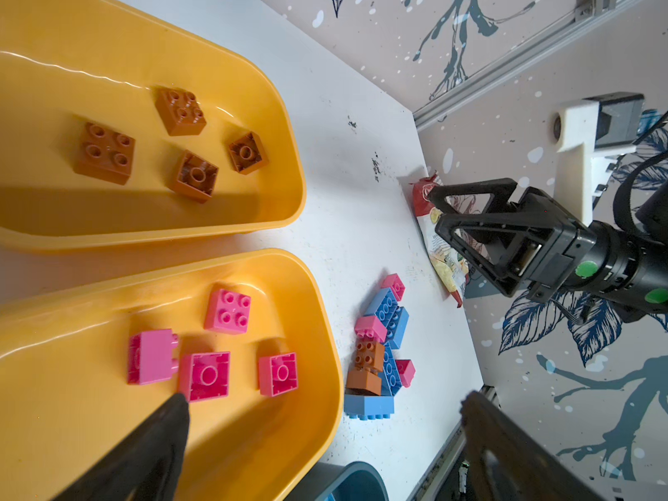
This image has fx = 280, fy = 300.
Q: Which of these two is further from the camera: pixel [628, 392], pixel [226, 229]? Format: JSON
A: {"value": "pixel [628, 392]"}
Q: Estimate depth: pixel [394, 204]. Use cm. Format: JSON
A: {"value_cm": 58.4}
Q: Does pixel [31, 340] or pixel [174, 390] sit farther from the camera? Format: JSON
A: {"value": "pixel [174, 390]"}
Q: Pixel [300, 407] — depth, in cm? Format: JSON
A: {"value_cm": 27.7}
